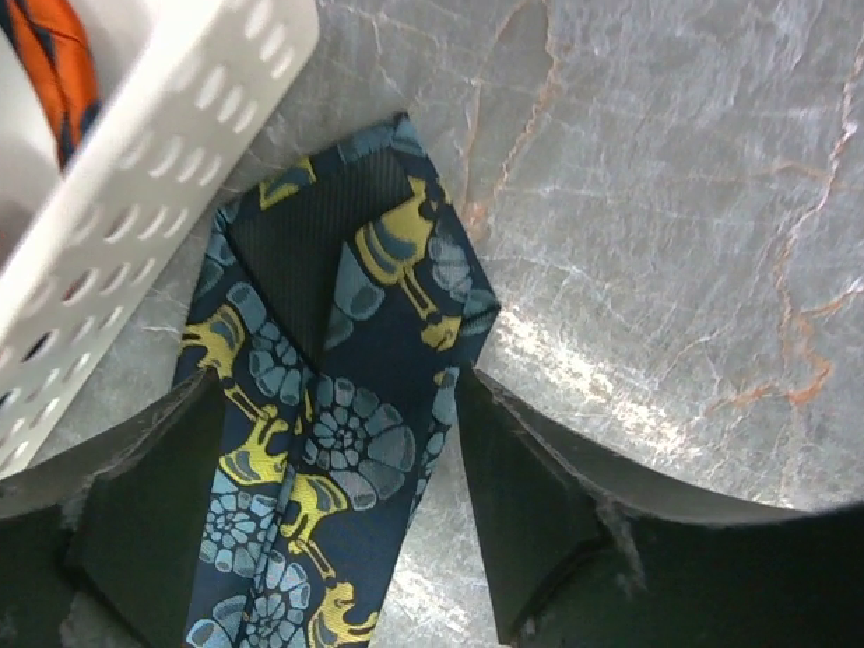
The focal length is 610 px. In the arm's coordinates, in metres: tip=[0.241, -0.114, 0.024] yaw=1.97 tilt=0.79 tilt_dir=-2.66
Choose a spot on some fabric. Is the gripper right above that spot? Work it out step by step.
Fabric: pixel (341, 315)
Spot straight below the gripper: (341, 374)
Error right in the picture ~ 0.000 m
Error up in the picture ~ 0.015 m
Picture right, in the arm's axes = (cos(yaw), sin(yaw)) = (cos(1.97), sin(1.97)) = (-0.389, 0.921)
Picture up, in the arm's axes = (-sin(yaw), cos(yaw)) = (-0.921, -0.389)
Move = error right * picture right + error up * picture up = 0.000 * (-0.389, 0.921) + 0.015 * (-0.921, -0.389) = (-0.014, -0.006) m
Goal = tip + move = (0.241, -0.114) + (-0.014, -0.006) = (0.227, -0.120) m
Distance to move = sqrt((-0.014)**2 + (-0.006)**2) = 0.015 m
Lined up (within 0.02 m)? 0.015 < 0.02, so yes
